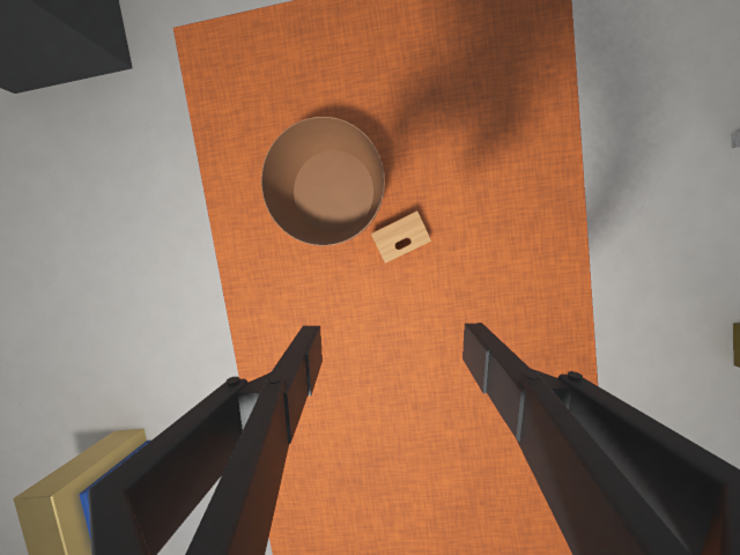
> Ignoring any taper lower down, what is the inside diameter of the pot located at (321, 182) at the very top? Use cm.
15.2
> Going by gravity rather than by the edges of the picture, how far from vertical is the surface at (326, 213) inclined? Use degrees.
90
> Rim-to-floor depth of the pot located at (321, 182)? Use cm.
6.9
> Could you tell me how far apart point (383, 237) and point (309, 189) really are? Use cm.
13.3
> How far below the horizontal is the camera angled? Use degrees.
82
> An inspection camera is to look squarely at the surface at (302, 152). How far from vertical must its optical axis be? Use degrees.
67
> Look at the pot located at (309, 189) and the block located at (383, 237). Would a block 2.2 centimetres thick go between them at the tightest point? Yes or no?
No.
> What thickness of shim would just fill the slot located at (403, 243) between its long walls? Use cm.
1.1
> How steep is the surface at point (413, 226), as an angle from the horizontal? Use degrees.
0
